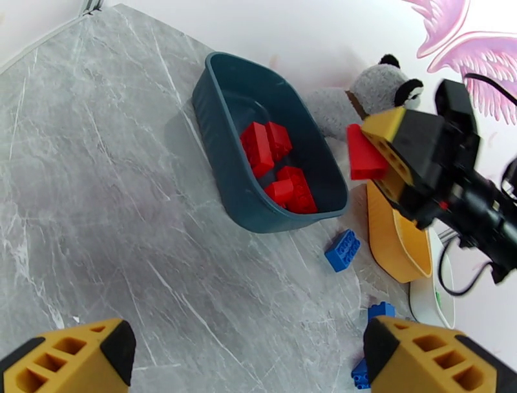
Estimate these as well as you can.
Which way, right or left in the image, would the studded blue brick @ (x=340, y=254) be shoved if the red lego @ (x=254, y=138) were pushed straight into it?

right

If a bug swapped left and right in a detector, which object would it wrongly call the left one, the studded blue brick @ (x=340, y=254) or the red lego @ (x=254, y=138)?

the studded blue brick

